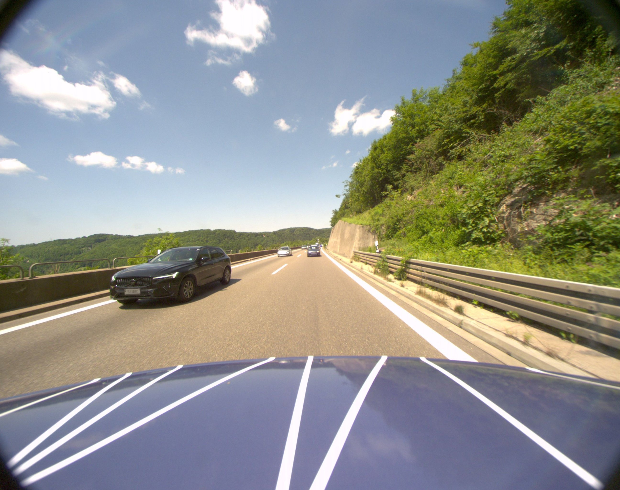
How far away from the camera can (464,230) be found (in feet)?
30.3

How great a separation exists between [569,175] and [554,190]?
1.52 ft

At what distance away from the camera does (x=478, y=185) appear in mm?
8492

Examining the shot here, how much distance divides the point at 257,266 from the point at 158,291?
12304 mm

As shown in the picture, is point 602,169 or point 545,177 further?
point 545,177

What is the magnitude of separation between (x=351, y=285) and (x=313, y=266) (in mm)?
7855

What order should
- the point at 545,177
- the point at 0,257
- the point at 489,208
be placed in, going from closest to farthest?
the point at 545,177 < the point at 489,208 < the point at 0,257

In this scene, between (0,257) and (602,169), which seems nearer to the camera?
(602,169)

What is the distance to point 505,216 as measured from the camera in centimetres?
726

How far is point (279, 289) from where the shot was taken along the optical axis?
8.28 metres

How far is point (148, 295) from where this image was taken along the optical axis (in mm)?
5579

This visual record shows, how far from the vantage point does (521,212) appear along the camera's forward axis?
21.8 ft

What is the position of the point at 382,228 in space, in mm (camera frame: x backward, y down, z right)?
(-18113, -1585, 5919)

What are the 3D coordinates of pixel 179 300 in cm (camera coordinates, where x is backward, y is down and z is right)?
(-598, 146, -361)

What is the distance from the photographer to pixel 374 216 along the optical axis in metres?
20.0

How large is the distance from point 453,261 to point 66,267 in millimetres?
13106

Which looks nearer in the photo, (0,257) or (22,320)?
(22,320)

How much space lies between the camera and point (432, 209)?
13456 mm

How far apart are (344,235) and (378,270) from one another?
1806 cm

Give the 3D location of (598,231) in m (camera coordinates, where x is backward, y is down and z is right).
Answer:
(-4.33, -0.31, 5.72)

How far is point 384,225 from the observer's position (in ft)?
60.4

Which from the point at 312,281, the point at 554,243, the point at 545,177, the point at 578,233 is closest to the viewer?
the point at 578,233

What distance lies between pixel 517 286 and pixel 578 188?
12.6 ft
